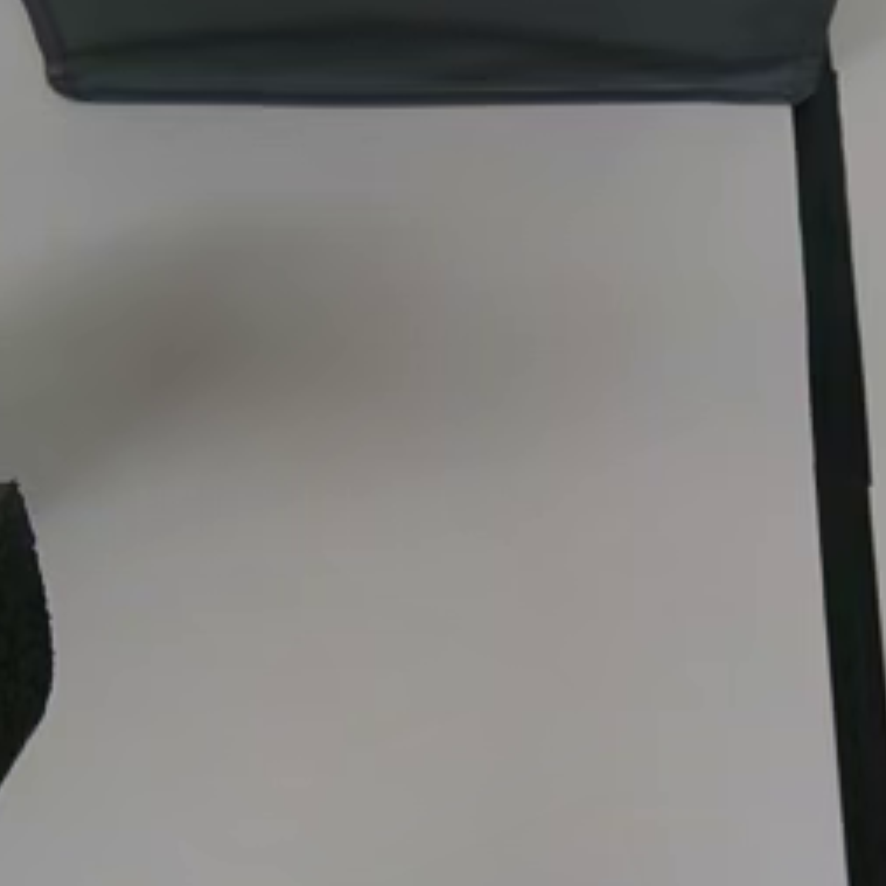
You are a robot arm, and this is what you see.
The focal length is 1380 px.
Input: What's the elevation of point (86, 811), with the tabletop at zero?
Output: It's 0.0 cm up.
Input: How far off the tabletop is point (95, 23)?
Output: Its height is 3.5 cm.
